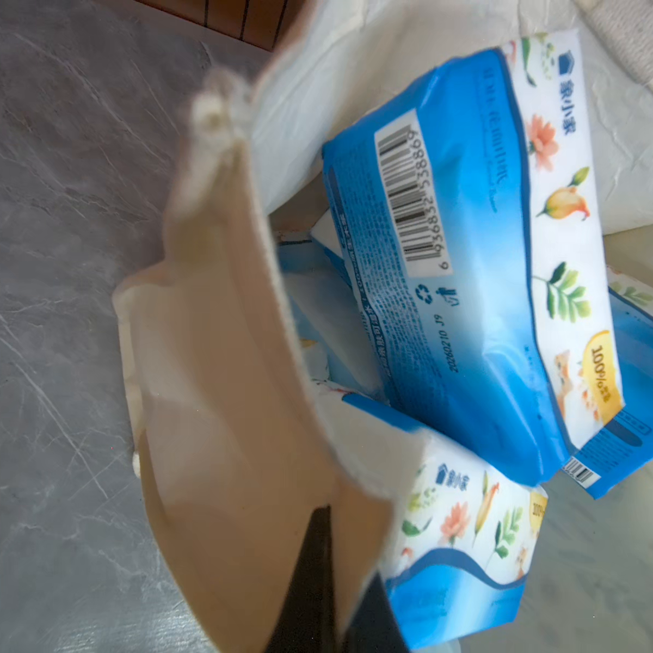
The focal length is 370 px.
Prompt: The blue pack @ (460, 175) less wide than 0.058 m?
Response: no

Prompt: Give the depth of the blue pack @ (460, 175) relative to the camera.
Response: 102 mm

